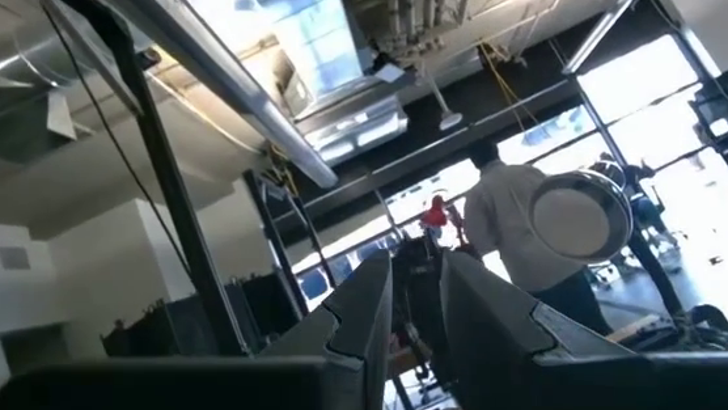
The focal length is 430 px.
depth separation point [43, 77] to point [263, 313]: 1.09 m
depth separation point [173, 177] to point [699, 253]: 3.19 m
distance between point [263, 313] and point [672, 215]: 4.17 m
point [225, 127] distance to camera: 4.13 m
